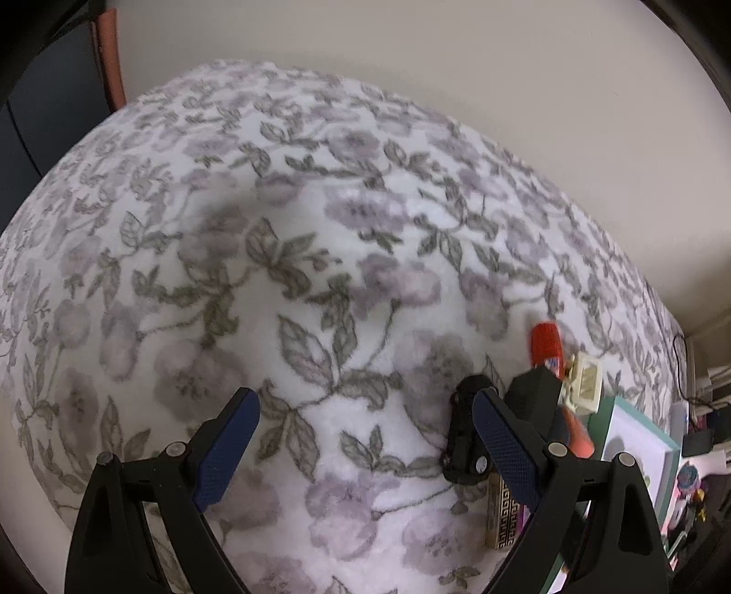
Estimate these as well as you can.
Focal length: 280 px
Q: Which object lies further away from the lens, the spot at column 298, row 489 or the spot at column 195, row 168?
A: In terms of distance to the camera, between the spot at column 298, row 489 and the spot at column 195, row 168 the larger belongs to the spot at column 195, row 168.
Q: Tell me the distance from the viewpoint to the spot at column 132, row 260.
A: Measured from the camera, the spot at column 132, row 260 is 0.179 m away.
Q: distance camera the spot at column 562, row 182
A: In camera coordinates, the spot at column 562, row 182 has a depth of 0.333 m.
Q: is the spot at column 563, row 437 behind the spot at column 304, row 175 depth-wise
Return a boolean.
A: false
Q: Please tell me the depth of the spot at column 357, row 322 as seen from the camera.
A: Seen from the camera, the spot at column 357, row 322 lies at a depth of 0.195 m.
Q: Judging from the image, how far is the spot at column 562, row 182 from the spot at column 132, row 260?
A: The distance separating the spot at column 562, row 182 and the spot at column 132, row 260 is roughly 0.569 m.
